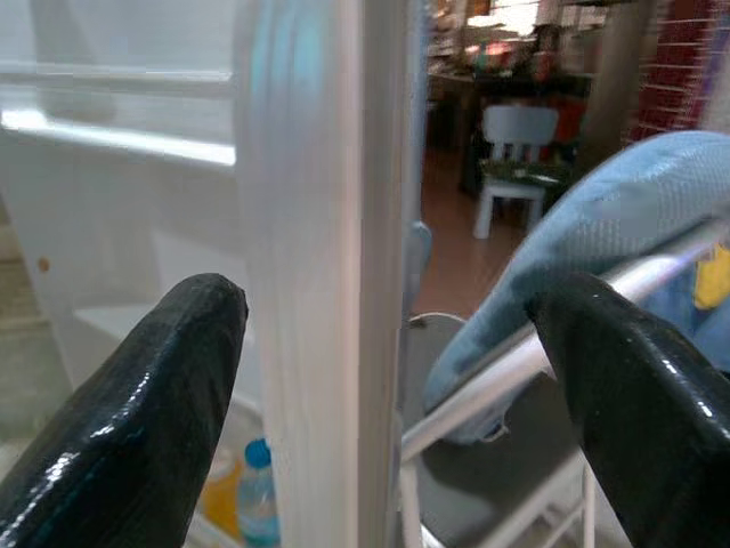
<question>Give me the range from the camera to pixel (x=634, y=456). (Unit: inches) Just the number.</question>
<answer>2.7</answer>
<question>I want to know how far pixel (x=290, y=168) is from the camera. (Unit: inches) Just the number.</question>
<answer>9.7</answer>
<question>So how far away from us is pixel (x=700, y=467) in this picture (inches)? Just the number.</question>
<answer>2.3</answer>
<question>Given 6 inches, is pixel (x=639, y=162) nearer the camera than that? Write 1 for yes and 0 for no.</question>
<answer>0</answer>
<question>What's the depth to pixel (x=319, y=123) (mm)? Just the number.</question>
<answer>247</answer>
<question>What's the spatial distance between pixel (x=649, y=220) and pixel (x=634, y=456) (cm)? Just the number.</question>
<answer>31.6</answer>
